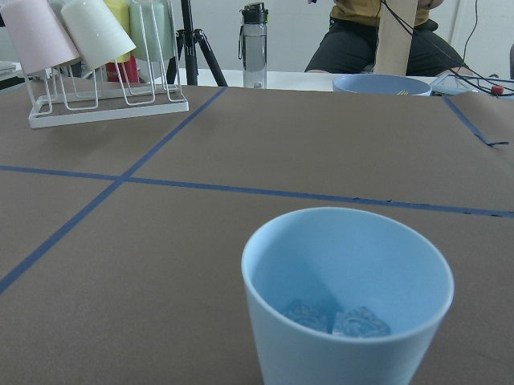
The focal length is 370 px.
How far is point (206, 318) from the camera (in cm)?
22.8
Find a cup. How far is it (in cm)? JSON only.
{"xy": [334, 258], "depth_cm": 17.8}
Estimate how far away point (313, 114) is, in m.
0.58
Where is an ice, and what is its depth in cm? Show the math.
Location: (359, 322)
Edges: (334, 322), (383, 322)
Span in the image = 383 - 334 = 49 px
True span ≈ 2.3 cm
Depth = focal length · true span / span in the image = 370 · 2.3 / 49 = 17.4 cm
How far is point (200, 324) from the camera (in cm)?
22.4
